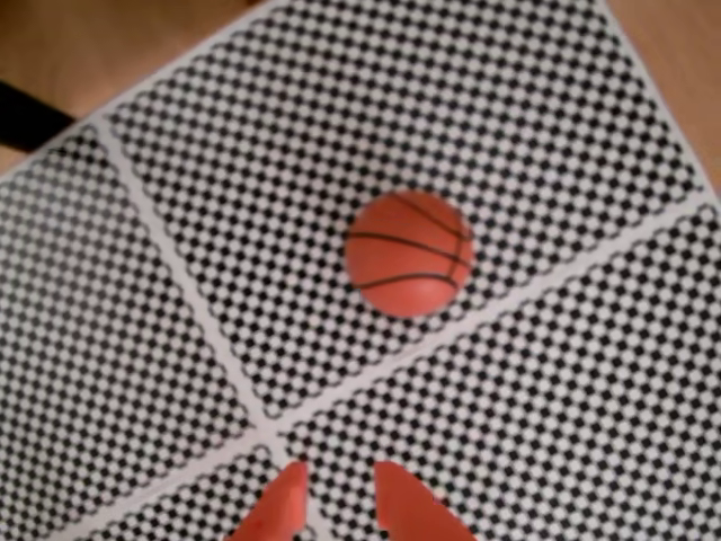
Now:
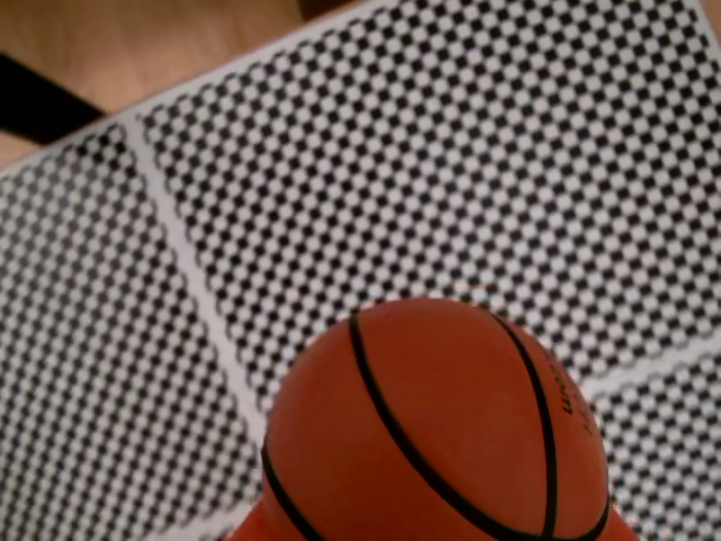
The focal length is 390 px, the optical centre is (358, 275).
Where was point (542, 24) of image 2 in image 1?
out of view
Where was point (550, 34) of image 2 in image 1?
out of view
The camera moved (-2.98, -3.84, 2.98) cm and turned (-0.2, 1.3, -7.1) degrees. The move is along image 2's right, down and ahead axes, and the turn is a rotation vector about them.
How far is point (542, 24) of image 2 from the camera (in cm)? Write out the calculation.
Match in image 1: out of view, so can't triangulate
Depth ≈ 18.8 cm
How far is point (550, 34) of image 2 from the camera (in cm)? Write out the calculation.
Match in image 1: out of view, so can't triangulate
Depth ≈ 18.8 cm
